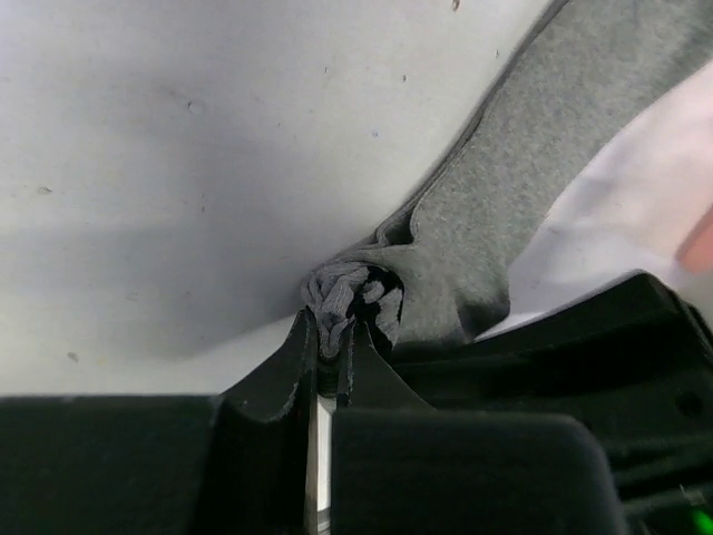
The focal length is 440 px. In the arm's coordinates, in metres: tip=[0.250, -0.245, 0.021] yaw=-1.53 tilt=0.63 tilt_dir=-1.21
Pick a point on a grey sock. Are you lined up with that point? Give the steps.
Grey sock: at (597, 60)
Where the gripper would land, going straight down: (315, 297)
Offset right in the picture ≈ 0.119 m
Offset up in the picture ≈ 0.066 m
Picture right, in the arm's axes = (cos(yaw), sin(yaw)) = (cos(-1.53), sin(-1.53)) = (0.041, -0.999)
Picture up, in the arm's axes = (-sin(yaw), cos(yaw)) = (0.999, 0.041)
Move = offset right × picture right + offset up × picture up = 0.119 × (0.041, -0.999) + 0.066 × (0.999, 0.041) = (0.071, -0.116) m
Goal = tip + move = (0.250, -0.245) + (0.071, -0.116) = (0.321, -0.361) m
Length of the move = √(0.071² + (-0.116)²) = 0.136 m
Lined up (within 0.02 m)? 0.136 ≥ 0.02, so no
